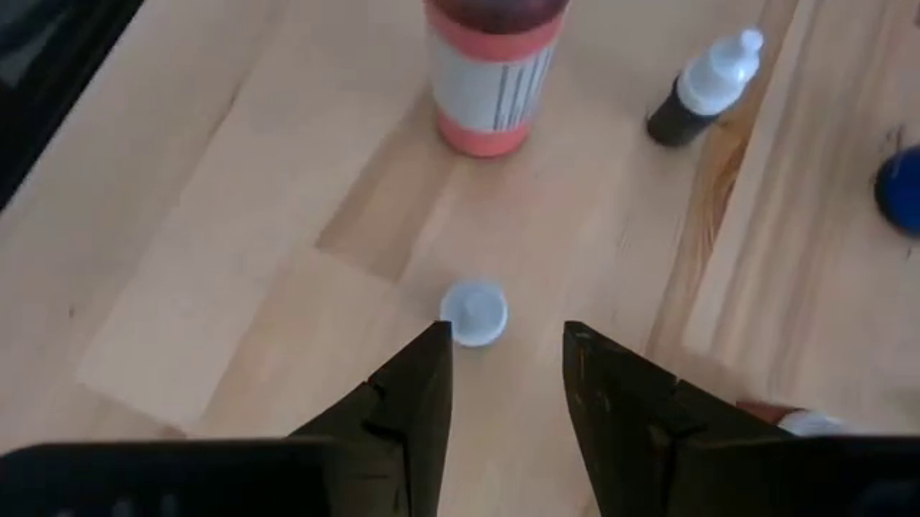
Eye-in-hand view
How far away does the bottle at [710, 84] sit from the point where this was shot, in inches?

5.2 in.

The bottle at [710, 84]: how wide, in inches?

0.7 in.

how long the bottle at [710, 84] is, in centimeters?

4.6 cm.

